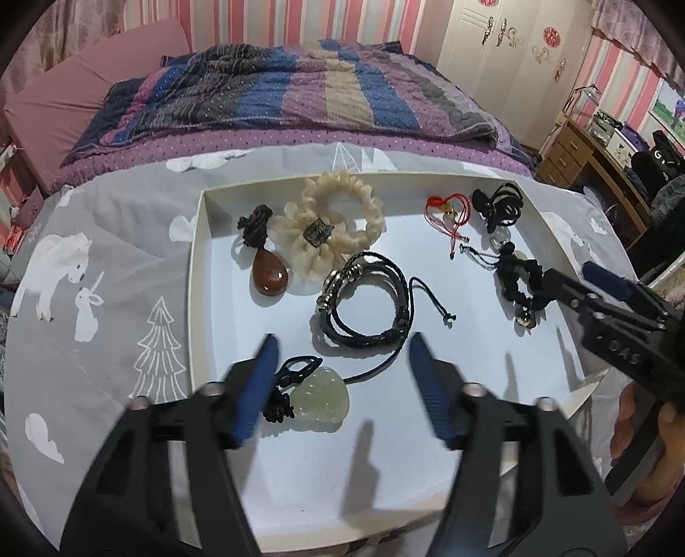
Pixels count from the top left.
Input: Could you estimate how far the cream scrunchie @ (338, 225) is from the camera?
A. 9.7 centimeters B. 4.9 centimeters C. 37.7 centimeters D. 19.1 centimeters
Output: D.
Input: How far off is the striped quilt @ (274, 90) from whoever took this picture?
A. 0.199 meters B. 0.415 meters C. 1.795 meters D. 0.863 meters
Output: D.
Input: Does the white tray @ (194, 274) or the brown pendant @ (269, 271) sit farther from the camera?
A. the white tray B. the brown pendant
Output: B.
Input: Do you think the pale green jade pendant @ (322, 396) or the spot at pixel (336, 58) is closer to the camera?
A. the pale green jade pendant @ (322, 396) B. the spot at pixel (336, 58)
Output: A.
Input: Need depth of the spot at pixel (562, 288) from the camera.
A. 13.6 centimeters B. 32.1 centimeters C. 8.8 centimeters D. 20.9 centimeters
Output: A.
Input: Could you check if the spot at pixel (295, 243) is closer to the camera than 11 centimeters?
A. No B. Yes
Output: A.
